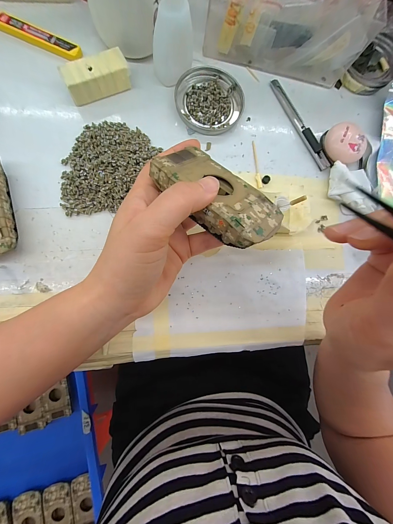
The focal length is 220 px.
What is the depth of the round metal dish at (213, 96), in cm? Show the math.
Edge pixels: (174, 100), (244, 100)
Actual size across the view ≈ 8.2 cm
Size in pixels = 244 − 174 = 70 px
Depth = focal length × actual size / size in pixels = 220 × 8.2 / 70 = 25.8 cm
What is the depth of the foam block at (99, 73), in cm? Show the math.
Edge pixels: (66, 85), (127, 65)
Actual size across the view ≈ 6.9 cm
Size in pixels = √((127 − 66)² + (85 − 65)²) = 64 px
Depth = focal length × actual size / size in pixels = 220 × 6.9 / 64 = 23.7 cm
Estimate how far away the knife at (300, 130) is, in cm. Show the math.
Edge pixels: (272, 79), (327, 168)
Actual size across the view ≈ 12.8 cm
Size in pixels = √((327 − 272)² + (168 − 79)²) = 105 px
Depth = focal length × actual size / size in pixels = 220 × 12.8 / 105 = 26.8 cm
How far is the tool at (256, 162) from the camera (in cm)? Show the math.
Edge pixels: (252, 141), (260, 188)
Actual size across the view ≈ 5.6 cm
Size in pixels = √((260 − 252)² + (188 − 141)²) = 48 px
Depth = focal length × actual size / size in pixels = 220 × 5.6 / 48 = 25.7 cm
